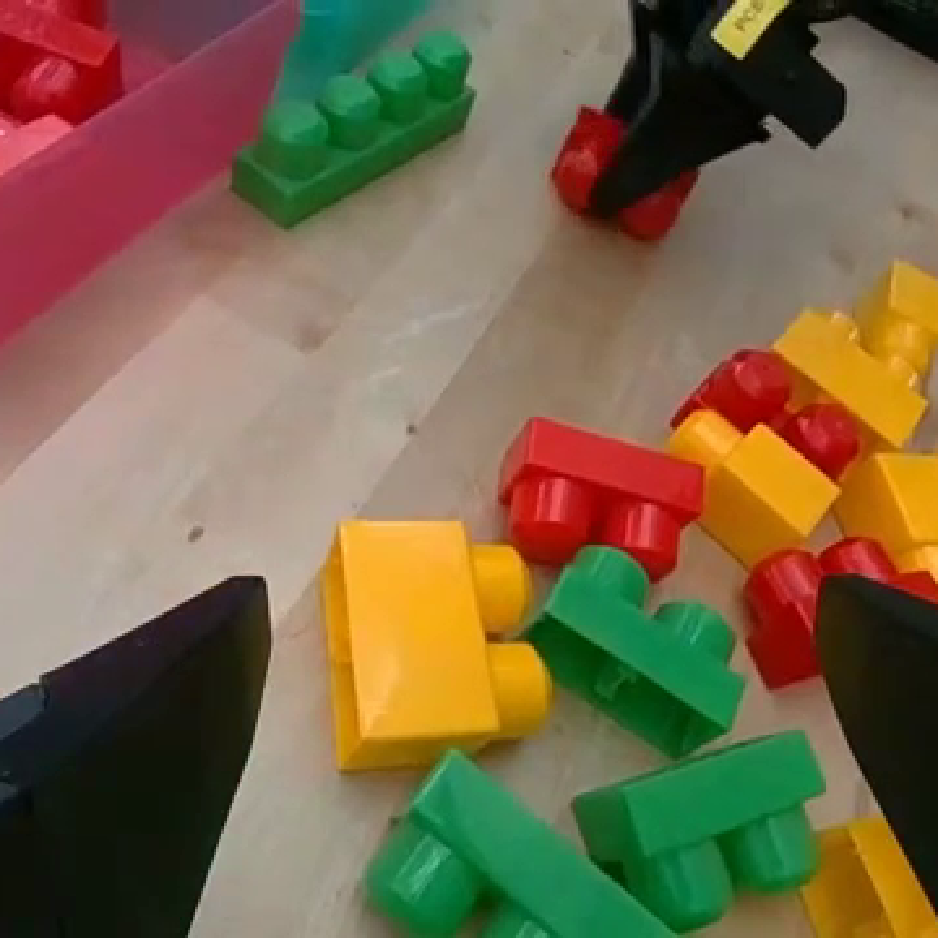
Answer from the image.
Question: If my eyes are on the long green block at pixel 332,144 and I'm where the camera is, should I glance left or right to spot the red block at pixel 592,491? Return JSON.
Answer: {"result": "right"}

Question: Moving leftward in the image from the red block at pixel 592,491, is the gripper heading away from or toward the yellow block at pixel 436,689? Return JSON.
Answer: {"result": "toward"}

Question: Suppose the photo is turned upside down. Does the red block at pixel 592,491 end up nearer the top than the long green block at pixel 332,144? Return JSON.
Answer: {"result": "yes"}

